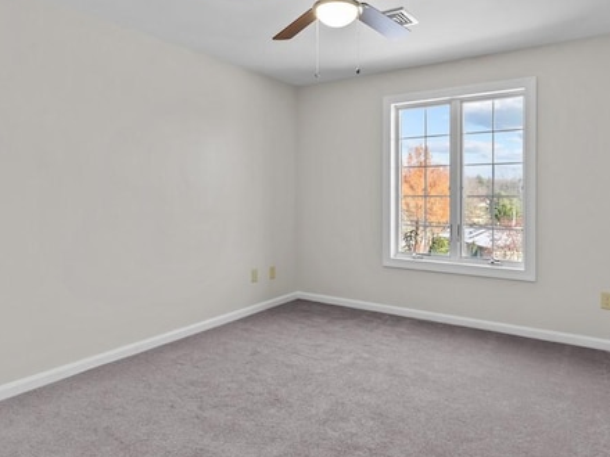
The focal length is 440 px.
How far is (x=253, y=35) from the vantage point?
11.1ft

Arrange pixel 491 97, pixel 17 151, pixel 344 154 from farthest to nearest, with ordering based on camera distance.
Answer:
1. pixel 344 154
2. pixel 491 97
3. pixel 17 151

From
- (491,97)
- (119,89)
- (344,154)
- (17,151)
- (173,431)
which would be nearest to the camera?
(173,431)

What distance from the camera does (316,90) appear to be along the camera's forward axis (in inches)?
190

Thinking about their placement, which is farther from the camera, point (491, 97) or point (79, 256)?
point (491, 97)

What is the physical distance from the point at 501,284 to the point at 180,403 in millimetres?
2742

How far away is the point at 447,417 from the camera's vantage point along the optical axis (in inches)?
94.2

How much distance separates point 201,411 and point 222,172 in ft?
7.40

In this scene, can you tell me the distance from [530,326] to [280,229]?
2.60m

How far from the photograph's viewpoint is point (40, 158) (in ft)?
9.31

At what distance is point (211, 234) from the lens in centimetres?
406

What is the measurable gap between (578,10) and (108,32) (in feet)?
10.6

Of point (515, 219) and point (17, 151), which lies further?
point (515, 219)

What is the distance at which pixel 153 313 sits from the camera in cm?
358

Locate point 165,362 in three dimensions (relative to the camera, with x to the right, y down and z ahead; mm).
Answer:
(-1003, 964, 3256)

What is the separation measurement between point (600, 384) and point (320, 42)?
3115 mm

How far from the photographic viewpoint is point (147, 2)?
111 inches

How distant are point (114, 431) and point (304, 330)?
1899 millimetres

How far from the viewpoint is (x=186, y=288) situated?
3.84 m

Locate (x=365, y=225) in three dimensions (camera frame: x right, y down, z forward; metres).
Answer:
(0.63, -0.04, 4.57)

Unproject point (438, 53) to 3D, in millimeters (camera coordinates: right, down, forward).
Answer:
(1154, -1512, 3720)

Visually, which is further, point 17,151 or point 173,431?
point 17,151

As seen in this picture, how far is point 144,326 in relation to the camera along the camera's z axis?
352 centimetres
